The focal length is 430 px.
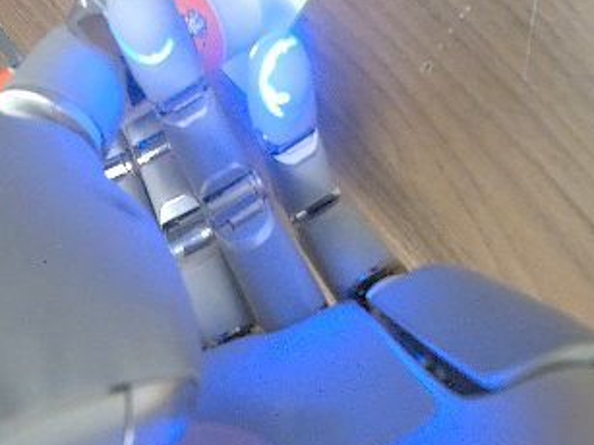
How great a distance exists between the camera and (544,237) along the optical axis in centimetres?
21.1

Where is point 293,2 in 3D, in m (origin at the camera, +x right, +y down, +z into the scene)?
(-0.003, -0.094, 0.205)

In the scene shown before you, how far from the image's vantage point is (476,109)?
19.9 centimetres

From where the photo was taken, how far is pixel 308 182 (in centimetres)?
11.0

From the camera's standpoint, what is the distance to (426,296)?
0.254 ft

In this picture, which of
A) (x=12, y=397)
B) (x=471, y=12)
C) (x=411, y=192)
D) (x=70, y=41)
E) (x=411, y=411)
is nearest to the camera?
(x=12, y=397)

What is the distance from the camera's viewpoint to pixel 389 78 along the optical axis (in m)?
0.21

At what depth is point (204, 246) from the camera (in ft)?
0.34

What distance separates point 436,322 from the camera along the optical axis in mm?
71

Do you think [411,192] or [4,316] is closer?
[4,316]

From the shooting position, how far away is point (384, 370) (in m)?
0.06

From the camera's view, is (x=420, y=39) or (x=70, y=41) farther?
(x=420, y=39)

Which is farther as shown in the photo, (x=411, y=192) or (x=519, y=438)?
(x=411, y=192)

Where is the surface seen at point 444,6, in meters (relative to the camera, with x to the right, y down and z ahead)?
(0.057, -0.080, 0.188)

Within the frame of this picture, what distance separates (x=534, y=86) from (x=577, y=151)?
0.03 meters

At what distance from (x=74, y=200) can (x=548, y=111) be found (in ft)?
0.63

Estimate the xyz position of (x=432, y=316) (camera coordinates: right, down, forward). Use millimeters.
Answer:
(20, 14, 73)

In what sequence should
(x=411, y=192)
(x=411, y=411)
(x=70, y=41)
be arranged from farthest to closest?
(x=411, y=192), (x=70, y=41), (x=411, y=411)

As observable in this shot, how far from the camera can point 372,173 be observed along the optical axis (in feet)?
0.75

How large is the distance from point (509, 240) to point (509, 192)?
0.02 metres

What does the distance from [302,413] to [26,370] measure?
0.111ft
